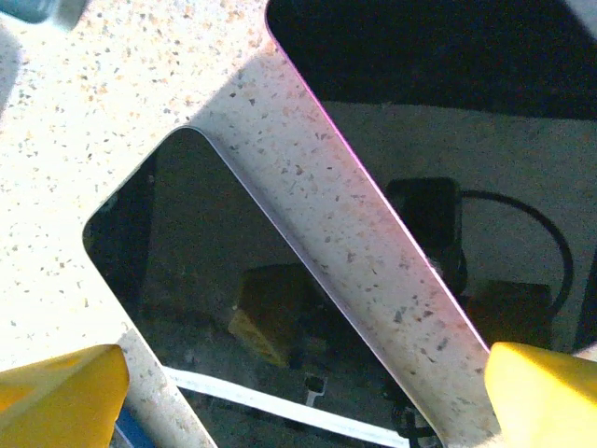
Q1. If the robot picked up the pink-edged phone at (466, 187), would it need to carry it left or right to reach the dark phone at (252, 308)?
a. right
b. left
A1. b

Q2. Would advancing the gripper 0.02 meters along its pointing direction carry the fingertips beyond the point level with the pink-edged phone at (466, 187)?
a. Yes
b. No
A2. b

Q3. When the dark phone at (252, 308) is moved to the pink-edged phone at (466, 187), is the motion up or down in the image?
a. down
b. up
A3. b

